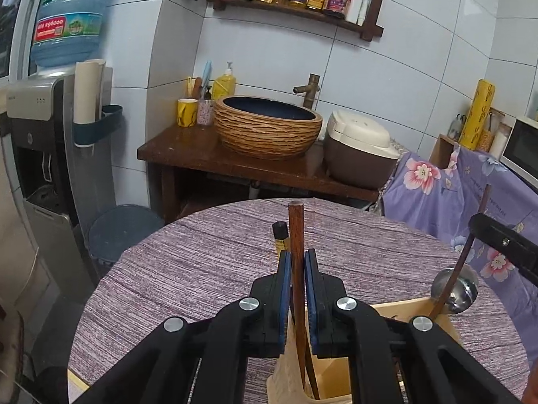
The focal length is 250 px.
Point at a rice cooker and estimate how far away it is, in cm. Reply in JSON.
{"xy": [357, 150], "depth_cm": 66.1}
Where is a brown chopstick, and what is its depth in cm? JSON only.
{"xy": [296, 229], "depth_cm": 10.9}
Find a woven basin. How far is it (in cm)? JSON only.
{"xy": [268, 130], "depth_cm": 68.0}
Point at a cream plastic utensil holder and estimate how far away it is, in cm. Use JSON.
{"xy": [329, 399], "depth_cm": 10.2}
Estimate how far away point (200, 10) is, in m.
0.762
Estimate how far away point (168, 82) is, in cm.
73.6
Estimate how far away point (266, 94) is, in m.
1.029
